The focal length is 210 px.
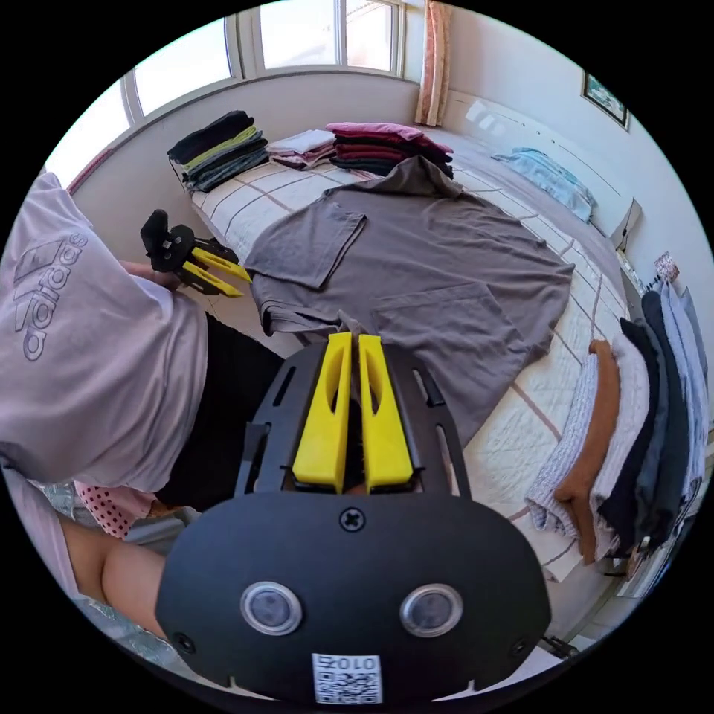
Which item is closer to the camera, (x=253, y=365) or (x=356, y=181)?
(x=253, y=365)

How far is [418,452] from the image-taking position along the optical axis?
0.065 m

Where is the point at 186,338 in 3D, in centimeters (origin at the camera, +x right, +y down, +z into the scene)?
(-27.5, -4.0, 26.7)

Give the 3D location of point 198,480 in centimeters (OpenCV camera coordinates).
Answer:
(-24.8, 18.3, 23.9)

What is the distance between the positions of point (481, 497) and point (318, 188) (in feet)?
2.503

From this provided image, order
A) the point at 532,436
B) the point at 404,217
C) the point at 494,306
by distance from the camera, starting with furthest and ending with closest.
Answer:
the point at 404,217 > the point at 494,306 > the point at 532,436

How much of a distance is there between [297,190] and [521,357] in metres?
0.650

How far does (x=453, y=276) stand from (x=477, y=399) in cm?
20.5

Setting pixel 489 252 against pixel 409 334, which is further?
pixel 489 252

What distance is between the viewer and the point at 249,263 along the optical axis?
394 millimetres

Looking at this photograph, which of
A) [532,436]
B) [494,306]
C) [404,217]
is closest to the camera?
[532,436]

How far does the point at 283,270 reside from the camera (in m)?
0.352

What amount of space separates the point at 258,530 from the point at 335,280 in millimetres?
336

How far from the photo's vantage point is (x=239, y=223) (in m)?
0.422

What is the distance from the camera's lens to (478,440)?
24.0cm

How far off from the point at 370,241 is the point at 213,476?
1.572 ft

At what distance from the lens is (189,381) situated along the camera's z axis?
25.5 centimetres

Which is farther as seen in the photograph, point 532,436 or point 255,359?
point 255,359

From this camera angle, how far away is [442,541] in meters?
0.039

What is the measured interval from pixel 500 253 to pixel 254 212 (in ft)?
2.009

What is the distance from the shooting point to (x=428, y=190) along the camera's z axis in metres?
0.419

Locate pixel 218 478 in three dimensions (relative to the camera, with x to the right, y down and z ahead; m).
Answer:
(-0.212, 0.175, 0.248)

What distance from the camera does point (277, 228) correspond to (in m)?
0.371
